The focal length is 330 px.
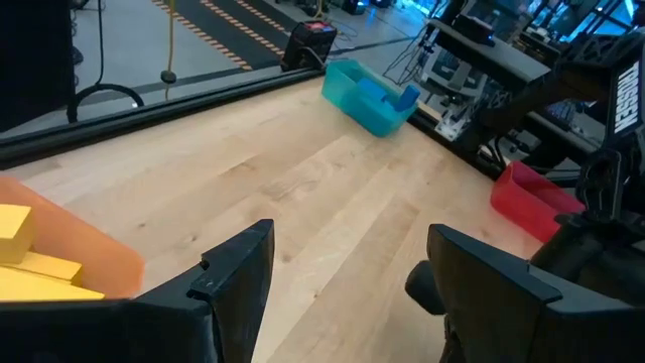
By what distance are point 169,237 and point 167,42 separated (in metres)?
2.521

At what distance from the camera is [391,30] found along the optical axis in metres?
5.189

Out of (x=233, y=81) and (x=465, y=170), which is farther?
(x=233, y=81)

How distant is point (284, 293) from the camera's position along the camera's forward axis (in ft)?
1.104

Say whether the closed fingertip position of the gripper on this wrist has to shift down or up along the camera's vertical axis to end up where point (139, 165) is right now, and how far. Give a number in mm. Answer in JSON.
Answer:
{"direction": "up", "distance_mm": 41}

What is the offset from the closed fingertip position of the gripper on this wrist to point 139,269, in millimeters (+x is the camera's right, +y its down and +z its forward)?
(-147, 44, 130)

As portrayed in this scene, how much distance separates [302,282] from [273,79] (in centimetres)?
42.9

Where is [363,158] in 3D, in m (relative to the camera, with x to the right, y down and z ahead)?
(0.068, -0.046, 0.586)

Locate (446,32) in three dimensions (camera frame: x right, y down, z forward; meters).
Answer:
(0.443, -0.552, 1.179)

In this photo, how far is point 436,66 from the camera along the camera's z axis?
2.623m

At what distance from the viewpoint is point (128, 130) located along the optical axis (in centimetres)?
41.0

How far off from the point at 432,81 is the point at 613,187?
2.656 metres

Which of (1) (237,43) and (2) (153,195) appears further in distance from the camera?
(1) (237,43)

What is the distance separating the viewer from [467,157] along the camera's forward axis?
755 millimetres

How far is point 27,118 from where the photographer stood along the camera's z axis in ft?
4.207

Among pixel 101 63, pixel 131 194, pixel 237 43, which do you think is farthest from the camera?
pixel 237 43

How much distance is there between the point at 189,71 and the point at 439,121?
196.3cm

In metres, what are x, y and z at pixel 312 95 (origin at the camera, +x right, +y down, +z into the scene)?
(-0.026, -0.189, 0.692)

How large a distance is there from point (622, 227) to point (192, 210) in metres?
0.385

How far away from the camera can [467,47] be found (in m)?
1.153

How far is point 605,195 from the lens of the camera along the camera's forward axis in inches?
9.59

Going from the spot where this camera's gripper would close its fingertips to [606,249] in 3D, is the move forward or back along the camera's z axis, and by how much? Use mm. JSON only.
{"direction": "forward", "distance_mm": 119}

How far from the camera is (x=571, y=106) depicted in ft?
4.539

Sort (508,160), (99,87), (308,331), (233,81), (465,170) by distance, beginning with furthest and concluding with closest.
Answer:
(233,81) → (99,87) → (508,160) → (465,170) → (308,331)

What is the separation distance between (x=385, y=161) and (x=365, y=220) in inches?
7.05

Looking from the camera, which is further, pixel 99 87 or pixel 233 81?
pixel 233 81

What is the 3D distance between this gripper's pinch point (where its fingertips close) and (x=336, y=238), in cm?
31.7
